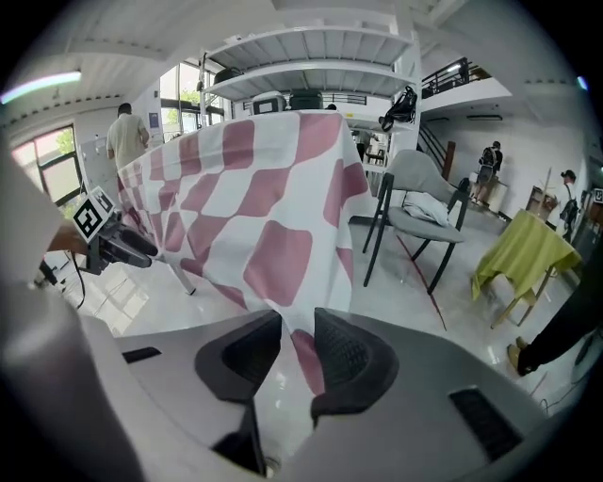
Prompt: From the camera's point of view, is the spot at <389, 120> or the spot at <400, 237> farther away?
Response: spot at <400, 237>

Prompt: Depth check: which is nearer the camera, the grey chair at <415, 187> or the spot at <371, 252>?
Response: grey chair at <415, 187>

Prompt: What distance is there between the grey chair at <415, 187> and the spot at <389, 120>? In centimetres, please.
Response: 59.3

